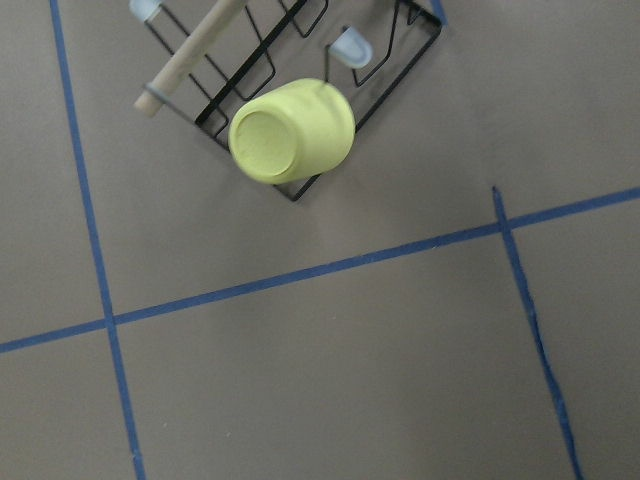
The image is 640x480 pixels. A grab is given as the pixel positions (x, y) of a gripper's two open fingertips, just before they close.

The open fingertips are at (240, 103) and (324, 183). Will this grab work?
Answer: Yes

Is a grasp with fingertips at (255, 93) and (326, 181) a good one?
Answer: Yes

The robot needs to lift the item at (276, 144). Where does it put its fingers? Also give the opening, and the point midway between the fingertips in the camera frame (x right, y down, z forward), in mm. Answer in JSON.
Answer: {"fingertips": [[272, 77], [329, 183]], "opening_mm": 89, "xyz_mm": [-14, -79, 326]}

